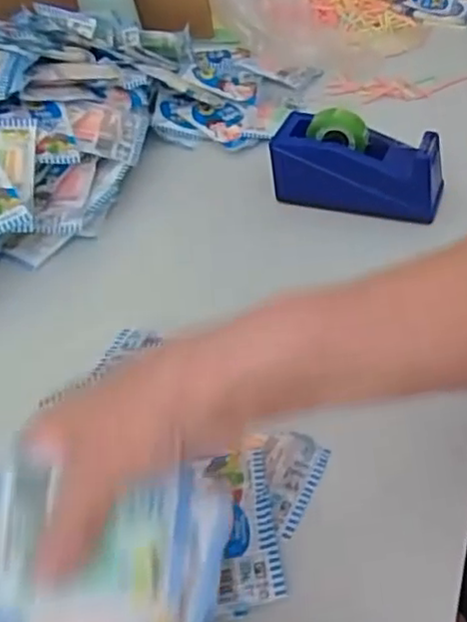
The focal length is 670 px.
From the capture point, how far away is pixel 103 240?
64.2 cm

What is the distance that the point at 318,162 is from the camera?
564 millimetres

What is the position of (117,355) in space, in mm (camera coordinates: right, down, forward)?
(-79, 29, 521)

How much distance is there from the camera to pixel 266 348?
12.89 inches

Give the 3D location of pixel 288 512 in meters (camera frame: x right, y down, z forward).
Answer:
(0.037, 0.117, 0.417)

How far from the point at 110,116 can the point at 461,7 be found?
0.516m

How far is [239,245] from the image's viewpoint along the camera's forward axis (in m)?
0.678

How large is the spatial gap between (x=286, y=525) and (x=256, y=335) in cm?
14.2

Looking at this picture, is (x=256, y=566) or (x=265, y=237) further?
(x=265, y=237)

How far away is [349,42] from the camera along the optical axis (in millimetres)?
791

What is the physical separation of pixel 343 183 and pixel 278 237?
0.129 m

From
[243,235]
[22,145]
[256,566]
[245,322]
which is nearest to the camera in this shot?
[245,322]

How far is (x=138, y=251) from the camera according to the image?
0.659m

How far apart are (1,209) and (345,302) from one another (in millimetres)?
334

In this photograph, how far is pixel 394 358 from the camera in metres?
0.347

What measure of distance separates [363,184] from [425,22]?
420 mm

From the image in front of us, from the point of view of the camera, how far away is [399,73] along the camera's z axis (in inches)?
29.35

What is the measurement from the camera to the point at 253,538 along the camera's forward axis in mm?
400

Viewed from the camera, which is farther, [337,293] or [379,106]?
[379,106]

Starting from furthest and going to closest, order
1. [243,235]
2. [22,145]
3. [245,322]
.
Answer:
[243,235]
[22,145]
[245,322]

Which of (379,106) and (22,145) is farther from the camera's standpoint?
(379,106)

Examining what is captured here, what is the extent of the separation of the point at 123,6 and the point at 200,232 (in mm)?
340

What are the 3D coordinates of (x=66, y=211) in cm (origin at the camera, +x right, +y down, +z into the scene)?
(-13.8, -9.0, 60.6)
